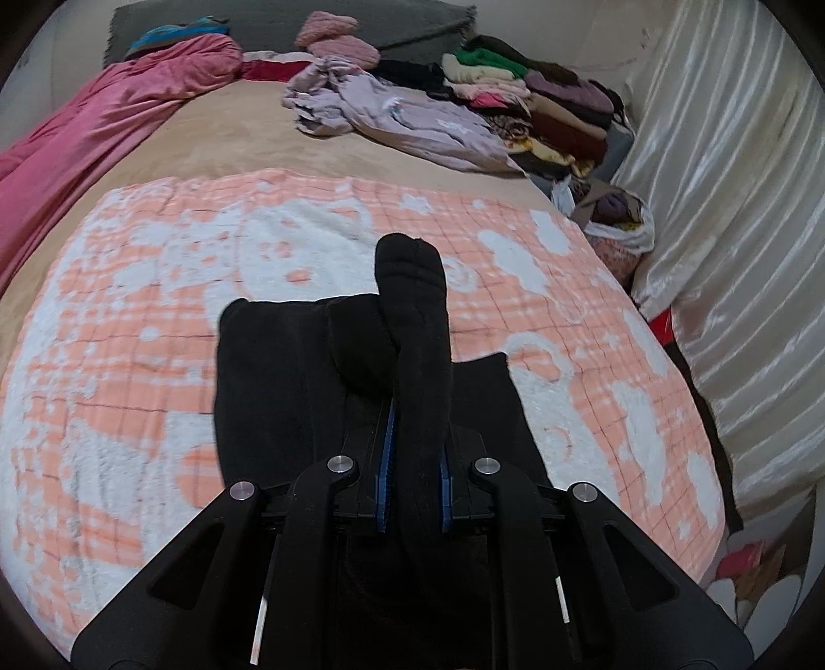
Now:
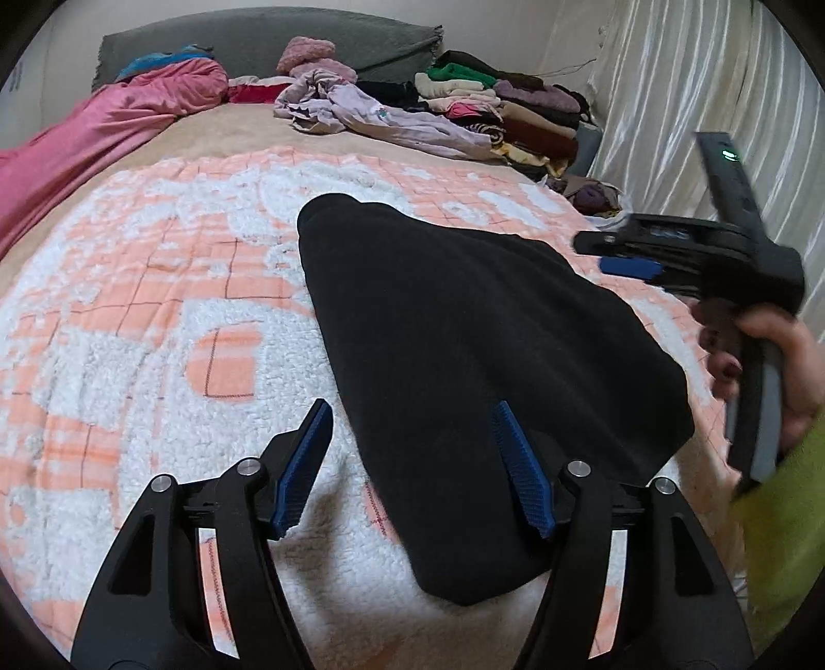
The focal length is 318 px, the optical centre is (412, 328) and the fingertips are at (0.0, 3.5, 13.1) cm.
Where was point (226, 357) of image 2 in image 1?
[209, 476]
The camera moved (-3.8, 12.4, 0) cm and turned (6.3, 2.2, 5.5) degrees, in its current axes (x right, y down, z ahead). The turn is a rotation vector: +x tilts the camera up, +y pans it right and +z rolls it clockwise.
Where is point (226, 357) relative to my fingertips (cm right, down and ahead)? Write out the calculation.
Match in image 1: (209, 476)
Lens distortion: too large to triangulate
Depth ~ 15.8 cm
Right of the camera ~ -10.6 cm
Down from the camera ~ 1.7 cm
From the fingertips = (right, down, depth) - fingertips = (-10.6, 1.7, 15.8) - (0.0, 3.5, 13.1) = (-10.6, -1.8, 2.7) cm
Between the fingers? no
